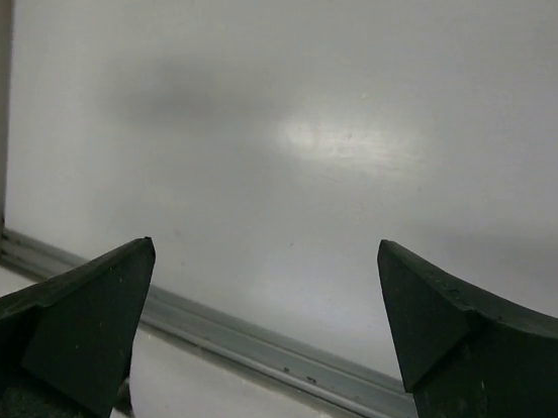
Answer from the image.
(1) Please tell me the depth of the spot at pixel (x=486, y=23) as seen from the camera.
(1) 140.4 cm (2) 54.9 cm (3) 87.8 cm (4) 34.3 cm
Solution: 4
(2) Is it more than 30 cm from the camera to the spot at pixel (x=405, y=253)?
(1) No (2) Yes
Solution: 1
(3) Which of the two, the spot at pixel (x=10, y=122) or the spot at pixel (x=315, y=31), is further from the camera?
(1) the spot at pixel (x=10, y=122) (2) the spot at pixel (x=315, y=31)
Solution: 1
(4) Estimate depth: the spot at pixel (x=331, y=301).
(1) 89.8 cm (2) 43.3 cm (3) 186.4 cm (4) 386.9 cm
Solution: 2
